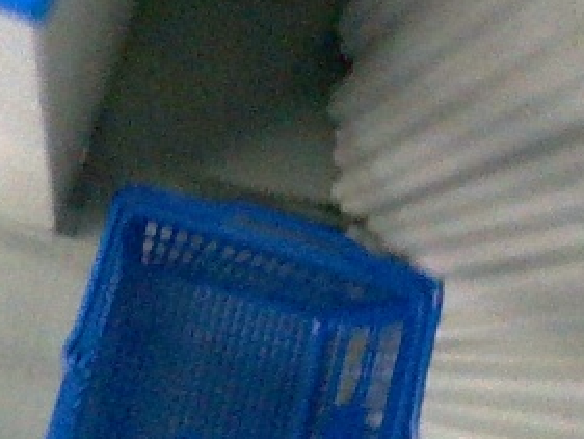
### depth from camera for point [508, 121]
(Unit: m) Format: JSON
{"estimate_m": 0.603}

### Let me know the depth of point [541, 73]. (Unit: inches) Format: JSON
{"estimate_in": 21.7}

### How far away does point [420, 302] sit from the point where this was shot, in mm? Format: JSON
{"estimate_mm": 661}

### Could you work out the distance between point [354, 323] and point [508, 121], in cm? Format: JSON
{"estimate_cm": 26.5}

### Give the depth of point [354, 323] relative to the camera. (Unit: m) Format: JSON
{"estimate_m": 0.786}

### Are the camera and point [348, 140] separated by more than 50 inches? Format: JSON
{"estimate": false}

